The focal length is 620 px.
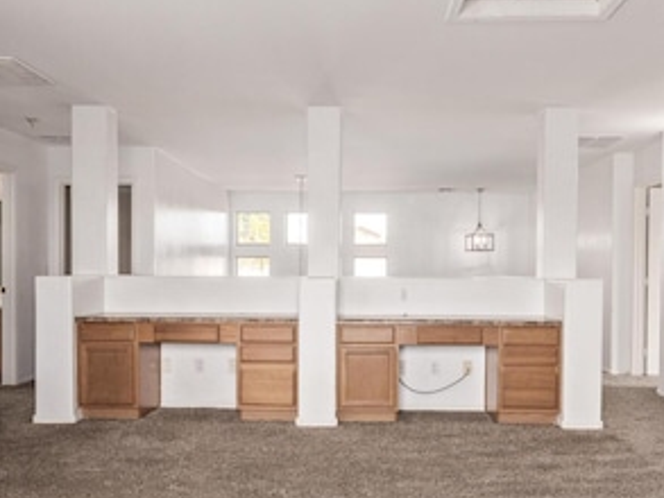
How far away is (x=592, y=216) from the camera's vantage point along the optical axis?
7999 mm

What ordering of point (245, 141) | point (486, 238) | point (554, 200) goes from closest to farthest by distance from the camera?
point (554, 200)
point (245, 141)
point (486, 238)

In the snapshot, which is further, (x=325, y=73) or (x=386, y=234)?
(x=386, y=234)

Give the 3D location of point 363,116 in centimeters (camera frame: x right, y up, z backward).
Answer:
(30, 120, -581)

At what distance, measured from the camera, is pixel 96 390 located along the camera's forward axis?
5056 millimetres

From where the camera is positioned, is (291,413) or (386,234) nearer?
(291,413)

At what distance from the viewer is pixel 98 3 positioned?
344cm

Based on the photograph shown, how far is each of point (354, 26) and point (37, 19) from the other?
1816 millimetres

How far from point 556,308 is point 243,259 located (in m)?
6.84

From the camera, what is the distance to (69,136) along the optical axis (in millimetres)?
6759

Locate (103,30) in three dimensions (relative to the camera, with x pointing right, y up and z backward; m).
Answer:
(-1.36, 1.29, -3.83)

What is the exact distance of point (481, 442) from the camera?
4397 mm

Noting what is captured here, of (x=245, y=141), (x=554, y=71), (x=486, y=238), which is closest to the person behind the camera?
(x=554, y=71)

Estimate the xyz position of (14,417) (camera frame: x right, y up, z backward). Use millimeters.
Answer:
(-2595, -1399, -5063)

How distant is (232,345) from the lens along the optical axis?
541 cm

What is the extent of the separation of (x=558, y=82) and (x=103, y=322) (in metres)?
4.03

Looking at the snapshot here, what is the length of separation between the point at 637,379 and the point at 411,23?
17.4ft

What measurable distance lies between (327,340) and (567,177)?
2.49 m

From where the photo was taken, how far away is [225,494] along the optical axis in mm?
3315

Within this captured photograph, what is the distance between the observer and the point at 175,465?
3839 mm

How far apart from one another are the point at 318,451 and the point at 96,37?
9.86ft

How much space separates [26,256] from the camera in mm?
6631

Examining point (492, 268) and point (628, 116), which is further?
point (492, 268)
